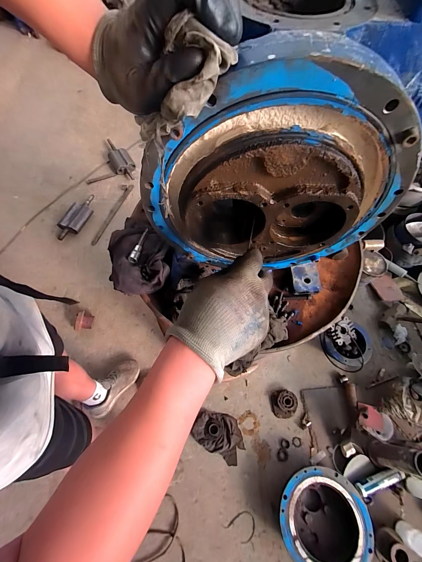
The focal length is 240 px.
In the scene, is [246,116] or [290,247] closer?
[246,116]

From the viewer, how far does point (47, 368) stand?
1.435 ft

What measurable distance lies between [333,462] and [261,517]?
0.453 metres

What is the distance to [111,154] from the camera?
1987 millimetres

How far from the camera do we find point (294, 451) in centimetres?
126.7

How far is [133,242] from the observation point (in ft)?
1.862

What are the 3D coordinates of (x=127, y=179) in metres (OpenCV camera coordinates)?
(-0.665, -0.815, 1.950)

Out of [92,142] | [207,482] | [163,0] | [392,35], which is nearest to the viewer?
[163,0]

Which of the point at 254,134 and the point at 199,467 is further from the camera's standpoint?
the point at 199,467

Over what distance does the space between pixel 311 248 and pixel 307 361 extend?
1217 millimetres

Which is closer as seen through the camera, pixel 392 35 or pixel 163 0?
pixel 163 0

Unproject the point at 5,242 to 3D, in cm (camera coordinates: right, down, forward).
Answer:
(-143.6, -27.1, 170.1)

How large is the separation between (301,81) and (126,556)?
43.9 centimetres

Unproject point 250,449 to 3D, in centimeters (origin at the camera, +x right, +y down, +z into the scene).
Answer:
(20.3, 87.3, 126.1)

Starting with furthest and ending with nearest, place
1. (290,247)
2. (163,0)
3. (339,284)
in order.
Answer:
(339,284) → (290,247) → (163,0)

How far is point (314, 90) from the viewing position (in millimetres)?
220

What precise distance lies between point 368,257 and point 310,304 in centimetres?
122.7

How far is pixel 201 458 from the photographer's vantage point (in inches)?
48.28

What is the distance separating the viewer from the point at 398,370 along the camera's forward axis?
1.439 m

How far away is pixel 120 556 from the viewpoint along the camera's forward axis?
20.4cm

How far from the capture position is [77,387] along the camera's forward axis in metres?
1.005

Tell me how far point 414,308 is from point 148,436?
1949 millimetres

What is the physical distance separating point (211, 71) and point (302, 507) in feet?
5.464
